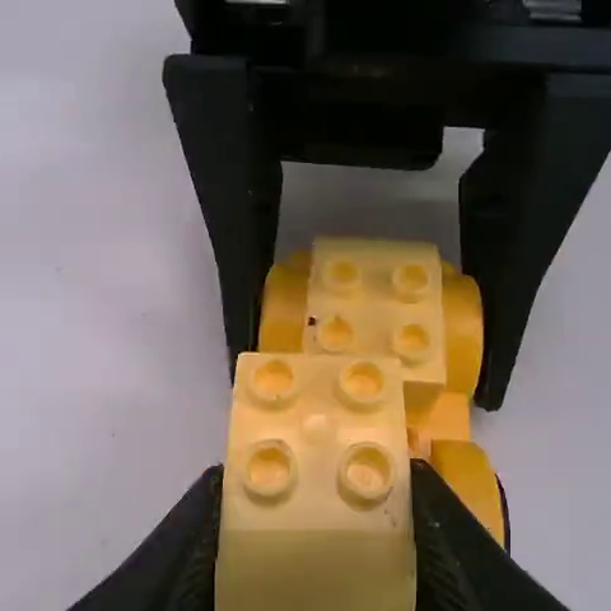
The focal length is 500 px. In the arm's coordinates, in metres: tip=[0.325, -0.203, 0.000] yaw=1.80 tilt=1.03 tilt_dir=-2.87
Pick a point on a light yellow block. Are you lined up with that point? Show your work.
Light yellow block: at (317, 495)
Going straight down, the gripper lands at: (317, 490)
Error right in the picture: about 0.001 m
Error up in the picture: about -0.004 m
Picture right, in the arm's axes = (cos(yaw), sin(yaw)) = (cos(1.80), sin(1.80)) = (-0.227, 0.974)
Picture up, in the arm's axes = (-sin(yaw), cos(yaw)) = (-0.974, -0.227)
Move = error right * picture right + error up * picture up = 0.001 * (-0.227, 0.974) + (-0.004) * (-0.974, -0.227) = (0.004, 0.002) m
Goal = tip + move = (0.325, -0.203) + (0.004, 0.002) = (0.329, -0.201) m
Distance to move = sqrt(0.004^2 + 0.002^2) = 0.004 m
Lined up (within 0.02 m)? 0.004 < 0.02, so yes
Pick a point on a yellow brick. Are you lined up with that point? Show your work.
Yellow brick: at (373, 289)
Going straight down, the gripper lands at: (317, 490)
Error right in the picture: about 0.013 m
Error up in the picture: about 0.044 m
Picture right, in the arm's axes = (cos(yaw), sin(yaw)) = (cos(1.80), sin(1.80)) = (-0.227, 0.974)
Picture up, in the arm's axes = (-sin(yaw), cos(yaw)) = (-0.974, -0.227)
Move = error right * picture right + error up * picture up = 0.013 * (-0.227, 0.974) + 0.044 * (-0.974, -0.227) = (-0.046, 0.003) m
Goal = tip + move = (0.325, -0.203) + (-0.046, 0.003) = (0.279, -0.200) m
Distance to move = sqrt((-0.046)^2 + 0.003^2) = 0.046 m
Lined up (within 0.02 m)? 0.046 >= 0.02, so no
